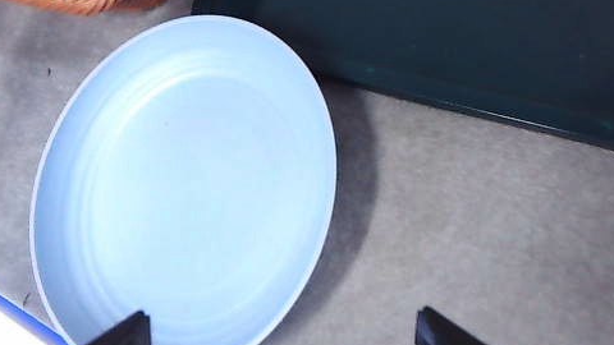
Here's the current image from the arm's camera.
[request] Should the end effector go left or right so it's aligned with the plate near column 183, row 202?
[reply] Left
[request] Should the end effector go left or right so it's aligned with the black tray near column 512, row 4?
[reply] Right
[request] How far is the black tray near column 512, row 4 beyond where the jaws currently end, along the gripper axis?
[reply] 17.7 cm
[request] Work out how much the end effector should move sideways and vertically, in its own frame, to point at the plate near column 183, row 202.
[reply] Left: 5.8 cm; down: 5.6 cm
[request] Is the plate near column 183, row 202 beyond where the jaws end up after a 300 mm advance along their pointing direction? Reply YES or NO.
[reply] NO
